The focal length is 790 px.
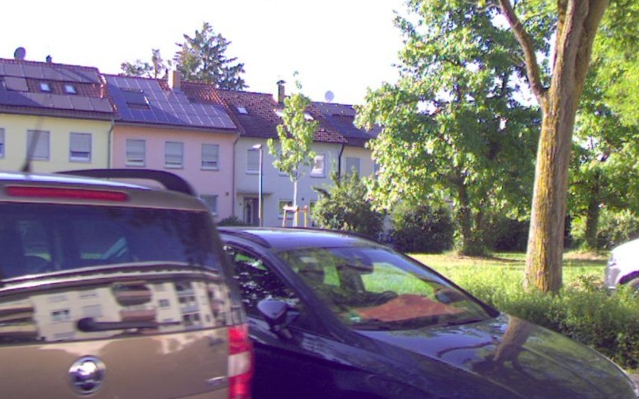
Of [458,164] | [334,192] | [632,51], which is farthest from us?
[334,192]

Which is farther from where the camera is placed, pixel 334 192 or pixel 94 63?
pixel 94 63

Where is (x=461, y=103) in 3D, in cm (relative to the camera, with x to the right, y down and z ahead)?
(507, -331, 2913)

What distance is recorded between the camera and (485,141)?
28.9 metres

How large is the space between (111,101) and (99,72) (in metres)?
3.80

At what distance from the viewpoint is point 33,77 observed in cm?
4085

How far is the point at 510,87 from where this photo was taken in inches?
1226

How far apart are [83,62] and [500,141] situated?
80.6 ft

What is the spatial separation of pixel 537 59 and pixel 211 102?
37.5 meters

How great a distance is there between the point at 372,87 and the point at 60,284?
27.6 metres

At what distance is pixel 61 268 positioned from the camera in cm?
230

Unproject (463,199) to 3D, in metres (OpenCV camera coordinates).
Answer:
(5.49, 0.03, 30.93)

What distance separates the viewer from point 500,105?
2953cm

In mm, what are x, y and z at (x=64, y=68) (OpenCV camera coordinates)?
(-13925, -6855, 42395)

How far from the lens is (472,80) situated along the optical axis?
91.1ft

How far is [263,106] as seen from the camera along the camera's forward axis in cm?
4971

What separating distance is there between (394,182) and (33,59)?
22.8m

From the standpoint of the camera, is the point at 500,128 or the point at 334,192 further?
the point at 334,192

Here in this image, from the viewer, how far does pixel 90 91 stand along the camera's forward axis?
41267mm

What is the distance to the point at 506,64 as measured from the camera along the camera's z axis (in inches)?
1203

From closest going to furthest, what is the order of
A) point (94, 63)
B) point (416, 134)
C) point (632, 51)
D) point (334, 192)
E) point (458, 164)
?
point (632, 51), point (416, 134), point (458, 164), point (334, 192), point (94, 63)

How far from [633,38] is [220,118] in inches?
1185

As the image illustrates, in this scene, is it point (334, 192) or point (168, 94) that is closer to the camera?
point (334, 192)
